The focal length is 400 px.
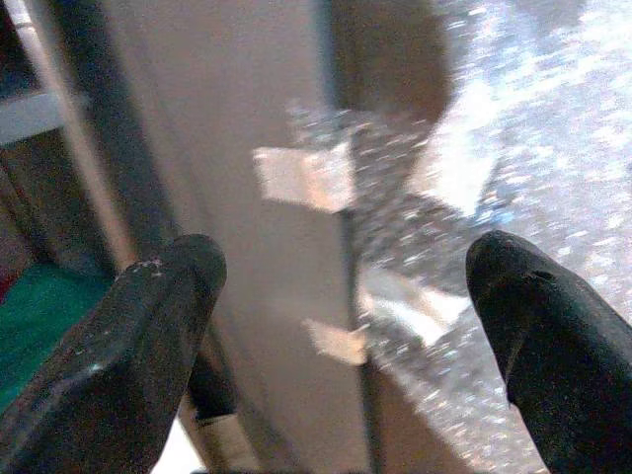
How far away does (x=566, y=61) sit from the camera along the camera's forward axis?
147 mm

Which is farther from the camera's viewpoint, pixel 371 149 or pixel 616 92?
pixel 371 149

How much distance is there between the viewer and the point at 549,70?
149 mm

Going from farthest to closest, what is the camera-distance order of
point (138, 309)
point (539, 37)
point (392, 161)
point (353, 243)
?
point (353, 243)
point (392, 161)
point (539, 37)
point (138, 309)

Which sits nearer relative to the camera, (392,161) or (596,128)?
(596,128)

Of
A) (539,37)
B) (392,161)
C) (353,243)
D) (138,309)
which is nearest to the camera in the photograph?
(138,309)

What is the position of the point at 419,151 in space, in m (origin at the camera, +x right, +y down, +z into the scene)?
(0.044, -0.037, 0.177)

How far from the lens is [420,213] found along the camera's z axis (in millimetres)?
190

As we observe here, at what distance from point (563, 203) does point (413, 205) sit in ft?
0.210

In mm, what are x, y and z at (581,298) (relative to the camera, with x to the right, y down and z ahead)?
(44, 11, 67)

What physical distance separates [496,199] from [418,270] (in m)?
0.055

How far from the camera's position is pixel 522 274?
0.078m

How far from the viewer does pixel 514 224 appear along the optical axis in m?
0.183

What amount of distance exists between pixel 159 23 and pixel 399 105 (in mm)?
165

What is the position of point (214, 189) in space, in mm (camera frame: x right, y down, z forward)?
(-78, -35, 306)

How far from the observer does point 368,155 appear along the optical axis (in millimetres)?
204

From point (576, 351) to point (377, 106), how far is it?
0.145 metres

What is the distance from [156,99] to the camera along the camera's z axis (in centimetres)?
28.9

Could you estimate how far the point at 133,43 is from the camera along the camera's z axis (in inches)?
10.64

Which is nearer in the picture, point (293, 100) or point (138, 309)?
point (138, 309)

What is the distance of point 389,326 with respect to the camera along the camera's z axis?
0.793 feet

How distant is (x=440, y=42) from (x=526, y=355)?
4.65 inches

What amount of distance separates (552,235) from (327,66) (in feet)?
0.427
